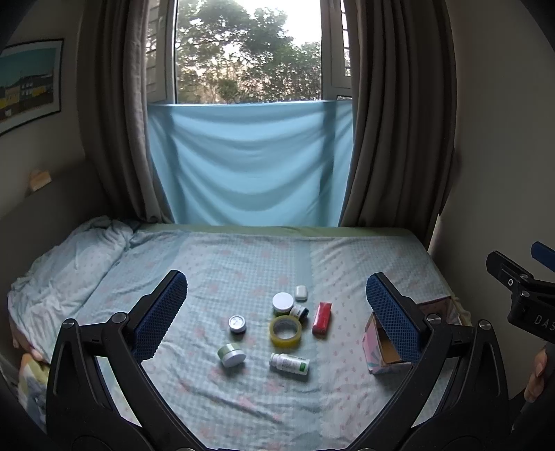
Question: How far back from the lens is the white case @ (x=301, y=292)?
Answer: 28.1 inches

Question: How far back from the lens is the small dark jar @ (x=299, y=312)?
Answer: 24.0 inches

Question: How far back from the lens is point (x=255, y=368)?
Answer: 18.9 inches

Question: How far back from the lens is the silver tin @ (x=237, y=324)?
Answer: 22.9 inches

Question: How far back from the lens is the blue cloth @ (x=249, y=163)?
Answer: 46.6 inches

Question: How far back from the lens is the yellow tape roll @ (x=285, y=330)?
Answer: 23.5 inches

